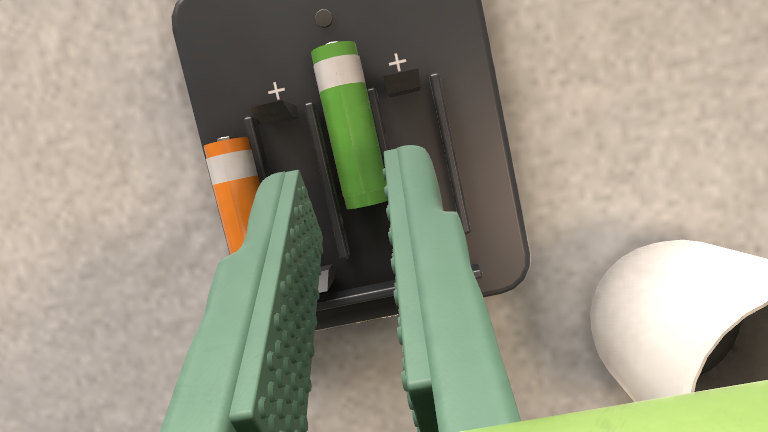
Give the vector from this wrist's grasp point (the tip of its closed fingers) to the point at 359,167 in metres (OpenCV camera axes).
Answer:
(0.002, -0.001, 0.010)

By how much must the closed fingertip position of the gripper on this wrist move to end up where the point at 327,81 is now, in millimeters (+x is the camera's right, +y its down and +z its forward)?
(-8, -26, 8)

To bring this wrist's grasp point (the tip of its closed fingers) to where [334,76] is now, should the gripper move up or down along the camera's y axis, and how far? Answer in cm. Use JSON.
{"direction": "up", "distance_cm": 2.8}

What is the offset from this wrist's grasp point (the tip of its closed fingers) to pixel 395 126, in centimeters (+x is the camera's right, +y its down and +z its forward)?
(1.3, -1.5, 2.1)

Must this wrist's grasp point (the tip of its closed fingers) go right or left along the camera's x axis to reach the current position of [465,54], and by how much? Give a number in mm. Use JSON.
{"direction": "right", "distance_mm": 35}

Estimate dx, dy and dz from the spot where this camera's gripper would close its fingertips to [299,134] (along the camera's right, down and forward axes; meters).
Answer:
(-0.019, -0.013, 0.023)

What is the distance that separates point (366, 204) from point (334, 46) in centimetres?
4.7

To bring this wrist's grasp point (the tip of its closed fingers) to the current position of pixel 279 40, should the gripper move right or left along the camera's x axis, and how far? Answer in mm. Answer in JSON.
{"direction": "left", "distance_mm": 24}

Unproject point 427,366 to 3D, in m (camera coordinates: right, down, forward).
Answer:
(0.006, 0.020, 0.070)

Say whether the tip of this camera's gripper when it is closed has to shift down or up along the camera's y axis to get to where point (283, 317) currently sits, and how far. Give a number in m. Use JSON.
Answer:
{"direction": "down", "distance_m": 0.031}

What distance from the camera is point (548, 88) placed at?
7.00 inches

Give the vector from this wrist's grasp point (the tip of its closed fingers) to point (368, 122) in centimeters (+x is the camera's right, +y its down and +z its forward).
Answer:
(0.4, -1.5, 1.1)

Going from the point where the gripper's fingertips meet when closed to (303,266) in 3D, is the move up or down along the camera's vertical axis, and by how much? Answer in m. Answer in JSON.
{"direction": "down", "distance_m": 0.024}

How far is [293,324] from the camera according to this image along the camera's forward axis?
3.71 inches

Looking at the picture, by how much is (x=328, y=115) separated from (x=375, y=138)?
0.016 m

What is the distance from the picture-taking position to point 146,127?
187 millimetres

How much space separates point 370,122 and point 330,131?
1.2 centimetres

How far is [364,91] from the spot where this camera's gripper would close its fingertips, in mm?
27

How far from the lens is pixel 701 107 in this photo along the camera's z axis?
0.577 feet

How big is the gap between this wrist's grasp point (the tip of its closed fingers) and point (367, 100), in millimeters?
26
